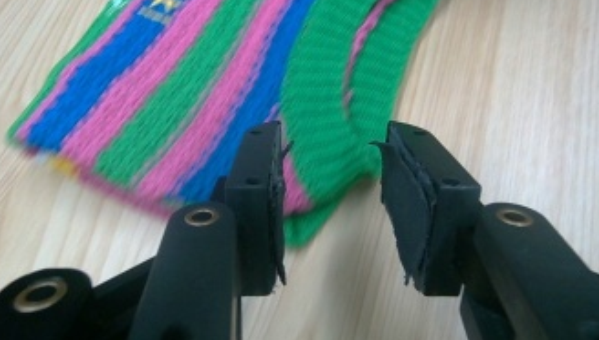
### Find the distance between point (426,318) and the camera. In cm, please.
around 12.0 centimetres

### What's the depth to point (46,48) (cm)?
around 19.5 centimetres

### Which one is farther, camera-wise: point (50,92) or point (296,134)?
point (50,92)

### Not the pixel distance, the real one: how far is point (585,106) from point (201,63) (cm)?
around 14.3 centimetres

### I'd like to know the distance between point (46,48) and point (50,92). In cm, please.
around 5.6 centimetres

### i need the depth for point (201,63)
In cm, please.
around 15.5 centimetres

